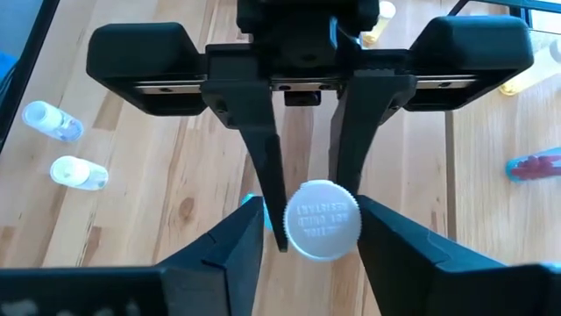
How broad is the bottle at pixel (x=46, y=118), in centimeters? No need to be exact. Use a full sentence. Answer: The width across the bottle at pixel (x=46, y=118) works out to 3 centimeters.
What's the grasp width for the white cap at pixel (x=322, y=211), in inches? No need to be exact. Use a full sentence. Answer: Measured across, the white cap at pixel (x=322, y=211) comes to 1 inch.
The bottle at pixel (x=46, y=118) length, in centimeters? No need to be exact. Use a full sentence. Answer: Taking its longest dimension, the bottle at pixel (x=46, y=118) measures about 7 centimeters.
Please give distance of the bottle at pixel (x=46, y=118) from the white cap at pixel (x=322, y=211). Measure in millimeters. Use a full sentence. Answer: The bottle at pixel (x=46, y=118) and the white cap at pixel (x=322, y=211) sit about 356 millimeters from each other.
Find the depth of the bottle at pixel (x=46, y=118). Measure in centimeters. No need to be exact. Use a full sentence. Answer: The estimated depth of the bottle at pixel (x=46, y=118) from the camera is 31 centimeters.
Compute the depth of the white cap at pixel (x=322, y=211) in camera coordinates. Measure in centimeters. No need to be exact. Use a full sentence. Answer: The distance from the camera to the white cap at pixel (x=322, y=211) is 9 centimeters.
